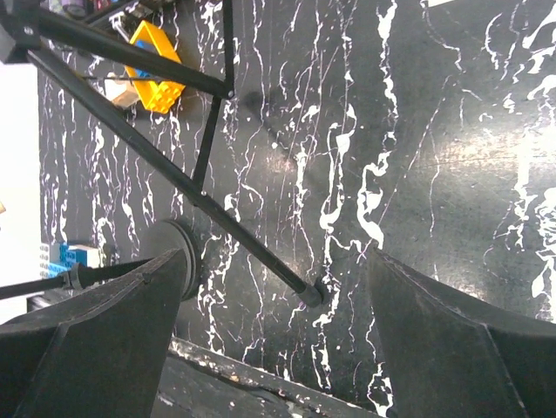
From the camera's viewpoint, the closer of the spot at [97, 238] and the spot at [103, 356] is the spot at [103, 356].
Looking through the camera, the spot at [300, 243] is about 35.8cm away.
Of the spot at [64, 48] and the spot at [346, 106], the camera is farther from the spot at [64, 48].
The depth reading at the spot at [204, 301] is 44.2cm.
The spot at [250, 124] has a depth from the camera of 39.0cm.
